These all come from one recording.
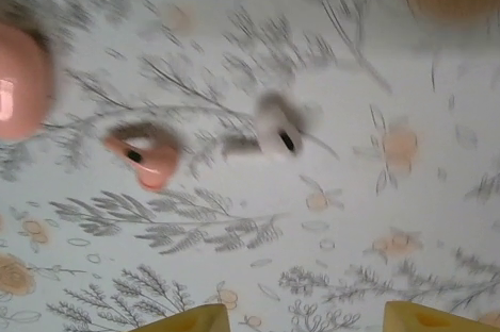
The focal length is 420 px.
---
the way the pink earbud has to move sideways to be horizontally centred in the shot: right.
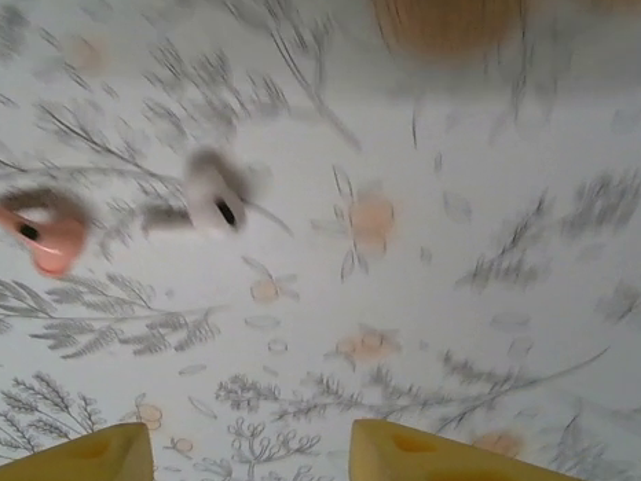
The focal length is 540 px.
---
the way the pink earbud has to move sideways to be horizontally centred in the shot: right.
